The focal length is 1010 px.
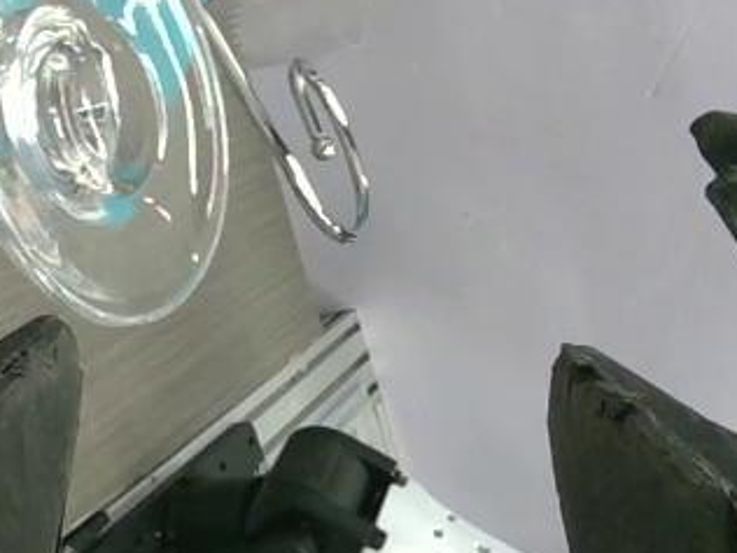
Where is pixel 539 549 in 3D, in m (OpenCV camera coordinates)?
(0.153, 0.245, 0.923)

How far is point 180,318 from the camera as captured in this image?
0.709 m

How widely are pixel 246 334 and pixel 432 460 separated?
0.253 m

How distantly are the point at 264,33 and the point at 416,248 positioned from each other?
358mm

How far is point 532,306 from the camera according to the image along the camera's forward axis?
2.792ft

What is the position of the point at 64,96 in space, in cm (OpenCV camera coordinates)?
(-4.6, -2.7, 14.9)

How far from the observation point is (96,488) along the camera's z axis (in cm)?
61.5

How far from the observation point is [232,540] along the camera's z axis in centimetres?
62.3

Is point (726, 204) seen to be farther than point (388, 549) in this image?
No

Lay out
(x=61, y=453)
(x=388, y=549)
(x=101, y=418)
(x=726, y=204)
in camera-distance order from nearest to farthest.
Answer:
(x=61, y=453)
(x=726, y=204)
(x=388, y=549)
(x=101, y=418)

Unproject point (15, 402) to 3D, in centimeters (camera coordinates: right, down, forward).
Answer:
(-4.1, 1.5, 11.7)

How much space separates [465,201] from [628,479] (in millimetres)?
738

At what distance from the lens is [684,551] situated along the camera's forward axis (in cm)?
9.6

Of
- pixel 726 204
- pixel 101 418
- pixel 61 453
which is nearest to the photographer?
pixel 61 453

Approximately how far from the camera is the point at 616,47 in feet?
2.474

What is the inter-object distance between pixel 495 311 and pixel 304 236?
0.181 meters

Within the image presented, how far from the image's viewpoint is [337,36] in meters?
0.558

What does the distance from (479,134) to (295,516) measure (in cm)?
36.9

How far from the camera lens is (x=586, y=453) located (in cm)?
13.0

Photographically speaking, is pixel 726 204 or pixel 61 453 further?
pixel 726 204

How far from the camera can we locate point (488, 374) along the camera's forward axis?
2.914ft

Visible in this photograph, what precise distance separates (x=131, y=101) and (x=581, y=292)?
700 millimetres
